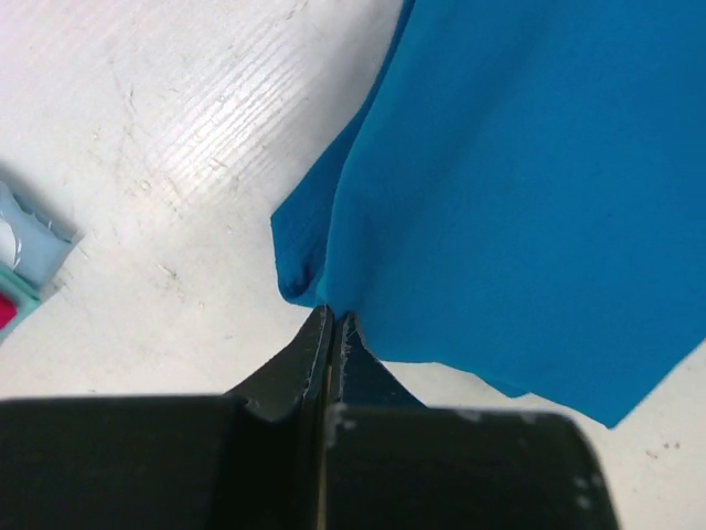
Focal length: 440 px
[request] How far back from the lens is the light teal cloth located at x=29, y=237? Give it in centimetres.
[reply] 20.0
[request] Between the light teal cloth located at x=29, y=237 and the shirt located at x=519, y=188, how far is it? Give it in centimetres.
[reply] 22.8
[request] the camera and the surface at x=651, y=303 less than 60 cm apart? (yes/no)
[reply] Yes
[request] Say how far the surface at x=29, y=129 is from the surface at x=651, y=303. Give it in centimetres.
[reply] 31.4
